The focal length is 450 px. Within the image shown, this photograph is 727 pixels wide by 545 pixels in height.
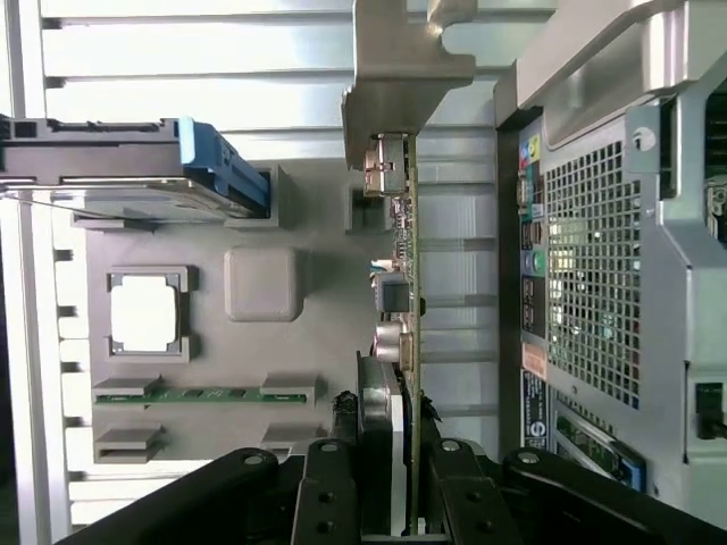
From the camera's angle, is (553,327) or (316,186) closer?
(553,327)

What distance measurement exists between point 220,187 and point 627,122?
0.158 meters

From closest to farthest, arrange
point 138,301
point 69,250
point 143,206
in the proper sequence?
point 143,206 → point 138,301 → point 69,250

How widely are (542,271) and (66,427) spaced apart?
13.57 inches

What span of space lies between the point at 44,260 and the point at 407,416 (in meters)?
0.308

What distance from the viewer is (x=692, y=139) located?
161 millimetres

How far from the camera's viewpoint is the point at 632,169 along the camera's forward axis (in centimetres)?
16.1

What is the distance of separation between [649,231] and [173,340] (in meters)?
0.272

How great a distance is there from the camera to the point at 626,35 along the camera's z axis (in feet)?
0.560

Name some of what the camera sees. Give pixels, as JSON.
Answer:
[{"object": "gpu", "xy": [411, 260]}]

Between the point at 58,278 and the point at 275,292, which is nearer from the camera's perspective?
the point at 275,292

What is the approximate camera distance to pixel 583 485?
91 millimetres

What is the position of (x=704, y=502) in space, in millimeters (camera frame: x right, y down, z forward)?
(117, 77, 152)

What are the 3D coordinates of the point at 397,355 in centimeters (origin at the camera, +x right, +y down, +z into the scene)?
(1.0, 2.4, 13.5)

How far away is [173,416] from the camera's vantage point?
0.310 metres

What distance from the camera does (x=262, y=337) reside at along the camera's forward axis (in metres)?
0.311

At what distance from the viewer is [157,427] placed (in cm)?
31.0

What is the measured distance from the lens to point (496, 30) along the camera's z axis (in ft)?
1.010
